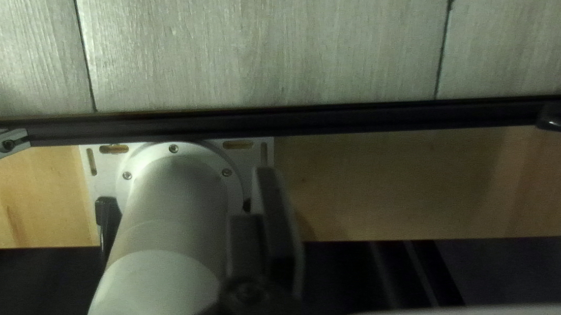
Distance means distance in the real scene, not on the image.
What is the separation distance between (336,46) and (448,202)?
7.81 inches

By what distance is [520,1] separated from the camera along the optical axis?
462 mm

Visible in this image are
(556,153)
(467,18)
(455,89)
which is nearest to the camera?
(467,18)

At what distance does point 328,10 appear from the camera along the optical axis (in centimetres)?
45.8

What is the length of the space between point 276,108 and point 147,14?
0.457 feet

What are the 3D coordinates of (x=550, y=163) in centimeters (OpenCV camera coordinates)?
(24.5, 0.6, 53.5)

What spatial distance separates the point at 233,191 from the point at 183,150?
60 millimetres

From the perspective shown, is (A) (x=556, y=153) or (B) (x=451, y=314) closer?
(B) (x=451, y=314)

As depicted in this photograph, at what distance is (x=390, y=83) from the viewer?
492 millimetres

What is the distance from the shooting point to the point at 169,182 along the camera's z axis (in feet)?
1.456

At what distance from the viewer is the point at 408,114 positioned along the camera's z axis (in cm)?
49.4

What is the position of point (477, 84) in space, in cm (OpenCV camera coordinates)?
(16.6, -6.2, 49.5)

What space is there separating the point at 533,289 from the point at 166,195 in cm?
47.5

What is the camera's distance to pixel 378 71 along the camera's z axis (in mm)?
485

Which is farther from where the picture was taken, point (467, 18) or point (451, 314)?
point (467, 18)

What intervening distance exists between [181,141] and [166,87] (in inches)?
2.04

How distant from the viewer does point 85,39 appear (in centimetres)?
45.9

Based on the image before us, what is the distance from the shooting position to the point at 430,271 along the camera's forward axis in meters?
0.878

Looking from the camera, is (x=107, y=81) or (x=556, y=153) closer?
(x=107, y=81)

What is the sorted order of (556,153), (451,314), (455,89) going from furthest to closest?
(556,153) > (455,89) > (451,314)

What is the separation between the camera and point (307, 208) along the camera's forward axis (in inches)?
21.79

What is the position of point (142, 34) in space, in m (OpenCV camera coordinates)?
(-0.118, -0.105, 0.459)

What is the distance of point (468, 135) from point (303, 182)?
0.502 feet
